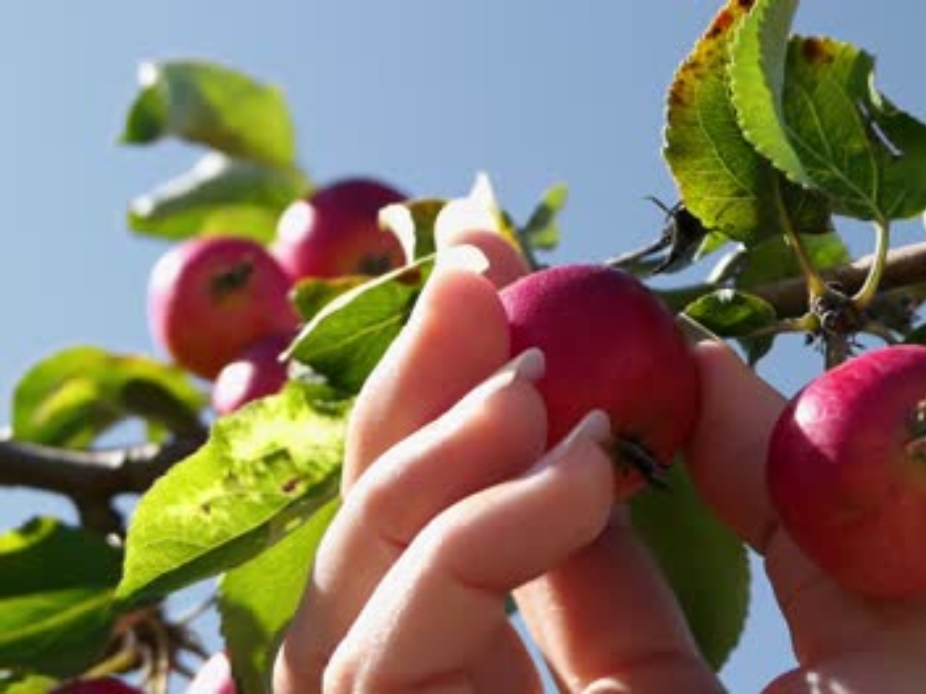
A straight line from the sunlit leaf seen at column 238, row 492 to the unripe apple seen at column 893, row 471 would be fifteen centimetres long.
The distance from the camera to the unripe apple seen at column 893, row 471 is forty-seven centimetres.
The camera is separated from pixel column 893, row 463 by forty-seven centimetres.
The sunlit leaf seen at column 238, row 492 lies at roughly fifty-six centimetres from the camera.
